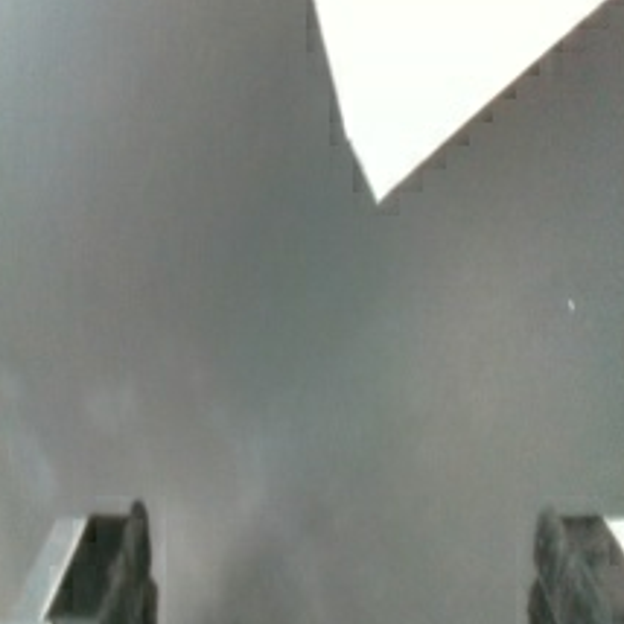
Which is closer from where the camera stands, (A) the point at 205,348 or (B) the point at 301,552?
(A) the point at 205,348

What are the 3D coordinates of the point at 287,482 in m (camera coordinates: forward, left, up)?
(0.168, 0.009, -0.035)

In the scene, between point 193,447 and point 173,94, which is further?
point 193,447

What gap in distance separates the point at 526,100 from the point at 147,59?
0.115 meters

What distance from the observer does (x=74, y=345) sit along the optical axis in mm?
148

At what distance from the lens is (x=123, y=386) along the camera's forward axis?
0.503 ft

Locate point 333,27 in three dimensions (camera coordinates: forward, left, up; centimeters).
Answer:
(13.3, -0.6, 4.6)

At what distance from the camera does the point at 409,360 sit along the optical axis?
16.2 centimetres

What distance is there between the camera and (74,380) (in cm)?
15.1

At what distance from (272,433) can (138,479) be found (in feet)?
0.156

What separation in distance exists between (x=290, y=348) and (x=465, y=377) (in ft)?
0.207

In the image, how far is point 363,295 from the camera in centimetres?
15.5

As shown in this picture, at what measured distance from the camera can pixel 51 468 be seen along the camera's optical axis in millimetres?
157

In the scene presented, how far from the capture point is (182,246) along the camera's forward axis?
145 mm

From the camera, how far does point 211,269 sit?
147 millimetres

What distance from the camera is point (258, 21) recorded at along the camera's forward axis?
0.132 metres

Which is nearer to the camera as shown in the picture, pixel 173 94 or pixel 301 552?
pixel 173 94

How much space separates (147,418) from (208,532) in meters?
0.033

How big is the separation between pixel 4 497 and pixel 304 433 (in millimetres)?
104

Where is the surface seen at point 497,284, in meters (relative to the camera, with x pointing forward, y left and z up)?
(0.158, -0.063, 0.005)

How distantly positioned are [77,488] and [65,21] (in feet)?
0.285
